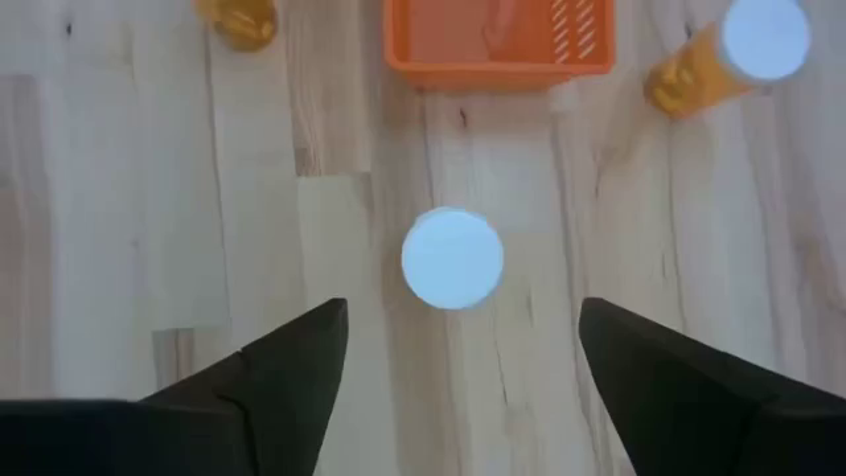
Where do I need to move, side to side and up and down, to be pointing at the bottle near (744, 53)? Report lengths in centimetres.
Right 14.4 centimetres, then up 6.8 centimetres
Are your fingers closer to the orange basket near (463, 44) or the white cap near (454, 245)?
The white cap
